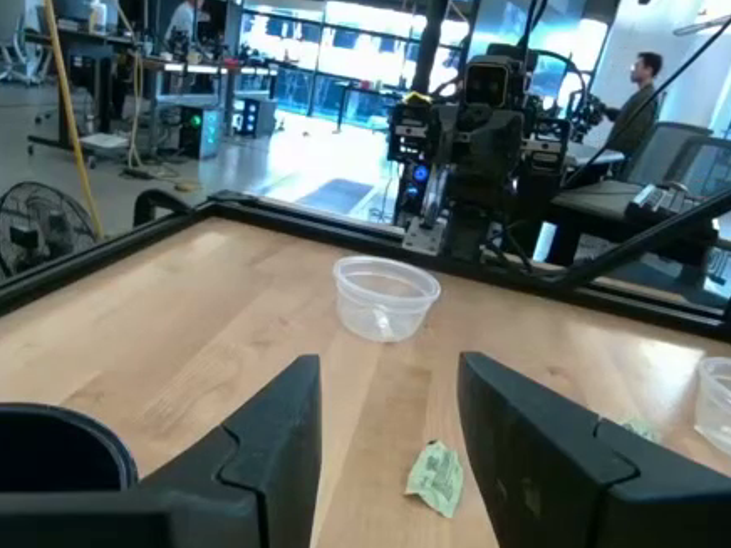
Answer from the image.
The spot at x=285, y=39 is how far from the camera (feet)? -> 15.2 ft or so.
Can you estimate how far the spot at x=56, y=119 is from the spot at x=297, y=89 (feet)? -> 7.0 ft or so.
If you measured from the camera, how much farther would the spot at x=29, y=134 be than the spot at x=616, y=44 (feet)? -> Roughly 2.8 ft.
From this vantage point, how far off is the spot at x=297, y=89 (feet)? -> 15.5 ft.
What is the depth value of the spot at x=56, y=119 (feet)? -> I'd say 15.0 ft.
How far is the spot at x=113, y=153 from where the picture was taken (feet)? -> Depth: 14.5 ft.
